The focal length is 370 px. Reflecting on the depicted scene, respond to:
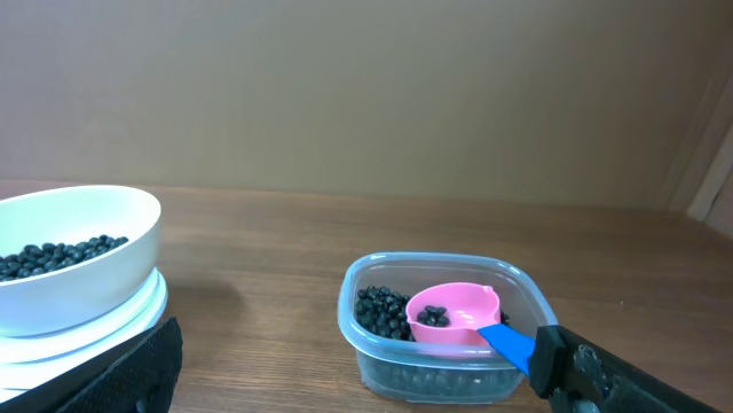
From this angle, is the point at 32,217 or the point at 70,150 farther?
the point at 70,150

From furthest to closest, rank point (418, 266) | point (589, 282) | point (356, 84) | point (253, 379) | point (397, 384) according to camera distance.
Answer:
1. point (356, 84)
2. point (589, 282)
3. point (418, 266)
4. point (253, 379)
5. point (397, 384)

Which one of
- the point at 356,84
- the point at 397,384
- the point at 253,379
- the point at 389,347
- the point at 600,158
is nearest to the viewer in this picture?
the point at 389,347

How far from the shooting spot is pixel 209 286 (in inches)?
15.86

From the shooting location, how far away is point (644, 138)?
1.916ft

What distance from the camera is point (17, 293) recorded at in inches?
9.45

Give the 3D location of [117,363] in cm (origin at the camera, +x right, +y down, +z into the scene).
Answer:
(-4.8, 3.1, 7.1)

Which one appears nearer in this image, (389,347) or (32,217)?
(389,347)

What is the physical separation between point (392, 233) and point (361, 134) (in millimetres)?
174

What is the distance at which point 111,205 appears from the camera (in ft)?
1.232

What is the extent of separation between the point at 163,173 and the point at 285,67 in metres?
0.286

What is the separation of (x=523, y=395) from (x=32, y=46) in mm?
781

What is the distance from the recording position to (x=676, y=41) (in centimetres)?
52.5

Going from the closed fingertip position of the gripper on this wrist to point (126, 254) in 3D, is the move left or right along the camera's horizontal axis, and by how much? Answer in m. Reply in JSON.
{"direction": "left", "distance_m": 0.182}

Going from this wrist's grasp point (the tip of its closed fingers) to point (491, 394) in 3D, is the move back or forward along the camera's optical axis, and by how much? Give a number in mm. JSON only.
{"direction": "forward", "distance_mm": 177}

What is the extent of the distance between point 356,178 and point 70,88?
1.554 feet

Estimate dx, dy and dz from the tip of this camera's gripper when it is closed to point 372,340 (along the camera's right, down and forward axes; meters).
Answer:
(0.007, 0.054, 0.151)

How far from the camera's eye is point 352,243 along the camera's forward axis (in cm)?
49.5

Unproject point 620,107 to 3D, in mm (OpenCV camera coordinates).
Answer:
(396, -151, 566)

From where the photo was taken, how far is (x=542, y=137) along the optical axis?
0.589m

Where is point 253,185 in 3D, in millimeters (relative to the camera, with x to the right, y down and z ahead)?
(-188, -35, 640)

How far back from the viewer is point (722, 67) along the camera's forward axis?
53.8cm

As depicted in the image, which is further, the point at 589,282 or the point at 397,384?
the point at 589,282

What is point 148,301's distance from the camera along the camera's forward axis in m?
0.333

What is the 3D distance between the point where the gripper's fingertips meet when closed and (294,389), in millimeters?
233

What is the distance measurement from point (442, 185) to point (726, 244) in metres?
0.414

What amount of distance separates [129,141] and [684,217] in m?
0.932
